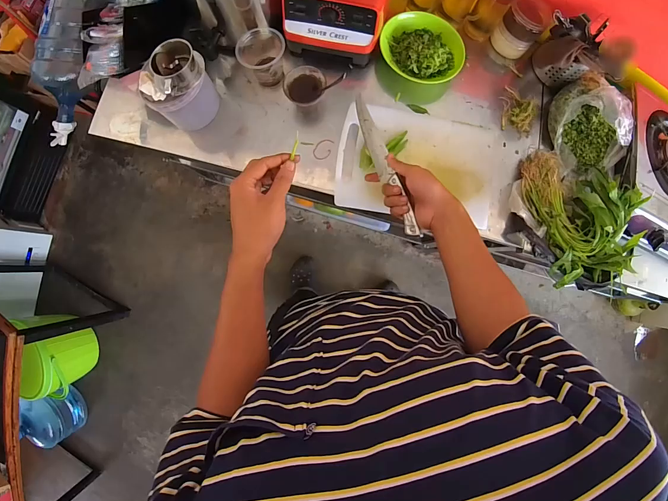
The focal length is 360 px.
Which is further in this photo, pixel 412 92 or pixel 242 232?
pixel 412 92

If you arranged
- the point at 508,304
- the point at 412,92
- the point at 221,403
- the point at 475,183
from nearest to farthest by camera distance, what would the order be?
the point at 221,403 < the point at 508,304 < the point at 475,183 < the point at 412,92

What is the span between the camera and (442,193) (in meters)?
0.52

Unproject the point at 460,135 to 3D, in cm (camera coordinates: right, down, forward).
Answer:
(24.9, -22.2, 65.7)

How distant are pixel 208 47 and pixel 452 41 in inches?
18.95

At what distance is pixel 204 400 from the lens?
15.64 inches

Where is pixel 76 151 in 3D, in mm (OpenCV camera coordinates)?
(-1297, -465, 1434)

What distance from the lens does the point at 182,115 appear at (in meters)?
0.64

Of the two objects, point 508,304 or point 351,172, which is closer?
point 508,304

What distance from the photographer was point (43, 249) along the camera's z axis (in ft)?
4.39

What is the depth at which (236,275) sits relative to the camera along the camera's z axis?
0.42 metres

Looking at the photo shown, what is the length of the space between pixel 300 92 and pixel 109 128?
1.454ft

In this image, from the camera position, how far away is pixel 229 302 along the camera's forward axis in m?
0.42

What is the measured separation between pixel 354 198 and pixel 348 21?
1.074 ft

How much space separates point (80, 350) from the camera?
126.3 cm

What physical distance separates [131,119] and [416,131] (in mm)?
602

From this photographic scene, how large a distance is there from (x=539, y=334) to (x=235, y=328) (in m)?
0.35

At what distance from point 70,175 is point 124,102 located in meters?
1.10

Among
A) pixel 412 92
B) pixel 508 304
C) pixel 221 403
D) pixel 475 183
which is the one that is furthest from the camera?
pixel 412 92

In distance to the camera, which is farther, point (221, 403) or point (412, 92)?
point (412, 92)

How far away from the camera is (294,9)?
21.31 inches

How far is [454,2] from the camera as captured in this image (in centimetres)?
57.6

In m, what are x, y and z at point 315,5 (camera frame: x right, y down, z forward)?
(-0.032, -0.427, 0.532)
